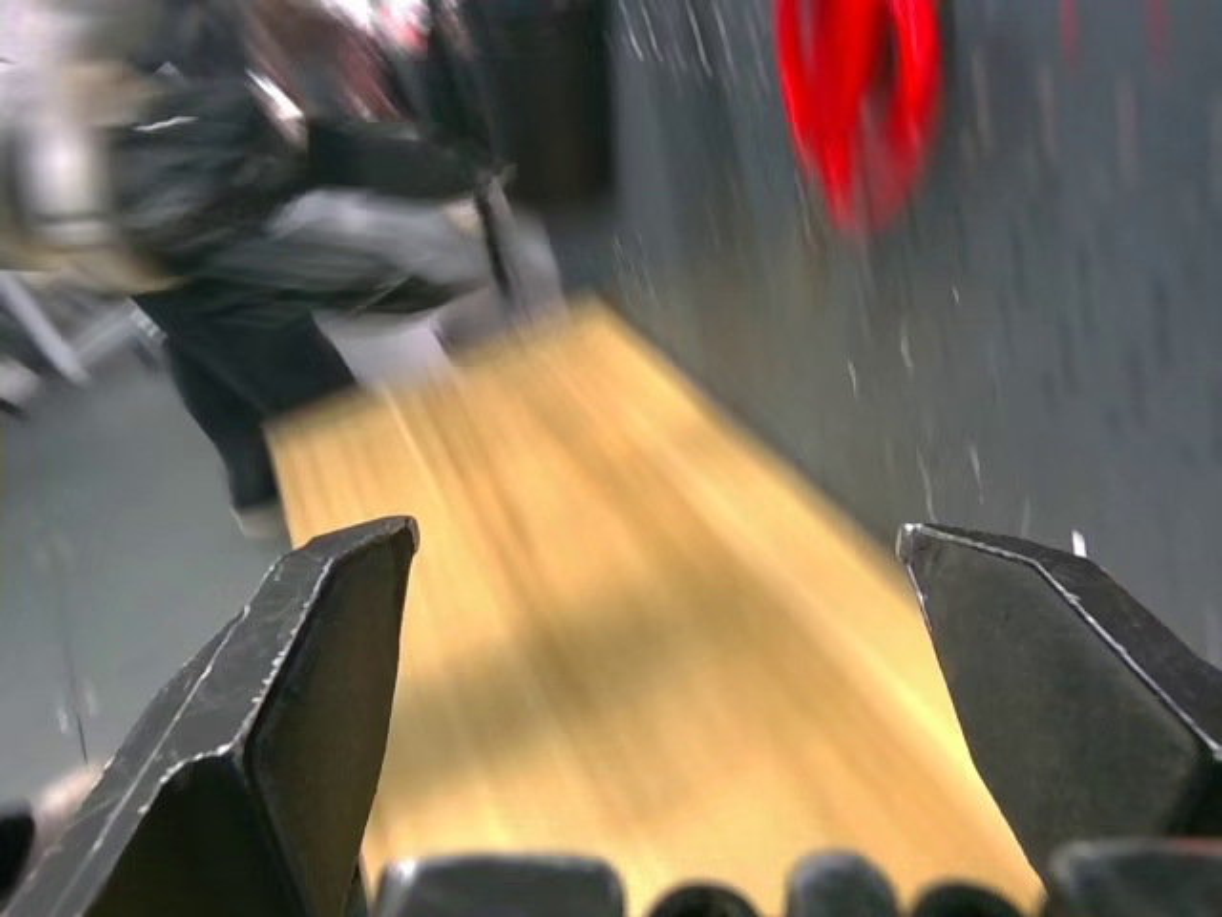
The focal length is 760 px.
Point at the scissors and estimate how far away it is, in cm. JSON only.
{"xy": [860, 96], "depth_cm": 26.6}
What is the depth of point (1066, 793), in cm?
7.2
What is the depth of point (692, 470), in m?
0.461
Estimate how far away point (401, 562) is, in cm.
10.0
